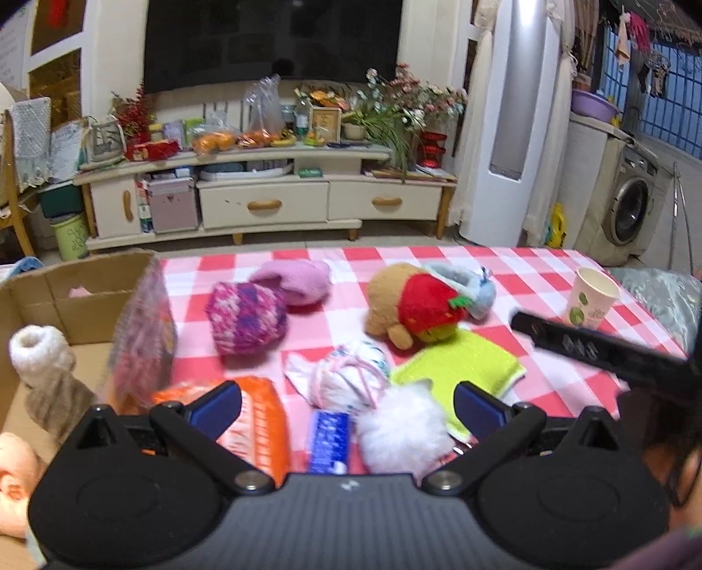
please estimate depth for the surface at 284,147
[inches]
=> About 45.6 in
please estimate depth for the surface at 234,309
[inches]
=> About 10.3 in
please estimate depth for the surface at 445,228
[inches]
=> About 64.3 in
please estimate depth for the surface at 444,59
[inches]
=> About 49.2 in
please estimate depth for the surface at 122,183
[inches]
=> About 40.6 in
